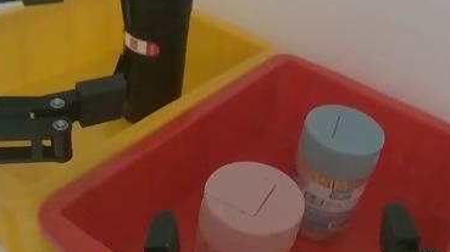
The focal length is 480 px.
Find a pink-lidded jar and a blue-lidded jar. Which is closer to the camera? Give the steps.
Pink-lidded jar: at (251, 211), depth ≈ 22.2 cm
Blue-lidded jar: at (340, 143), depth ≈ 27.7 cm
Depths: 22.2 < 27.7
Closer: pink-lidded jar
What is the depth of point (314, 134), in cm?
28.0
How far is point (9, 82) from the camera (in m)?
0.372
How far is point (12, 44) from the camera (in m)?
0.362
